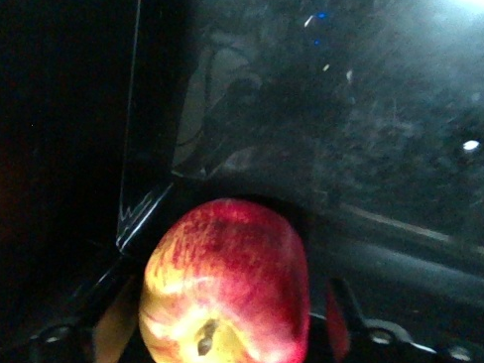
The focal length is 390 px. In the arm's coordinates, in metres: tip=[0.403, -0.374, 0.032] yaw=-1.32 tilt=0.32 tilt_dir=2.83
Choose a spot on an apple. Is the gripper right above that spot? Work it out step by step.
Apple: at (221, 297)
Spot straight below the gripper: (230, 303)
Gap right in the image ≈ 0.003 m
Gap up in the image ≈ 0.024 m
Image right, in the arm's axes = (cos(yaw), sin(yaw)) = (cos(-1.32), sin(-1.32)) = (0.248, -0.969)
Image up, in the arm's axes = (-sin(yaw), cos(yaw)) = (0.969, 0.248)
Move = gap right · image right + gap up · image up = 0.003 · (0.248, -0.969) + 0.024 · (0.969, 0.248) = (0.024, 0.003) m
Target = tip + move = (0.403, -0.374) + (0.024, 0.003) = (0.427, -0.371) m
Distance to move = √(0.024² + 0.003²) = 0.024 m
Lined up (within 0.02 m)? 0.024 ≥ 0.02, so no
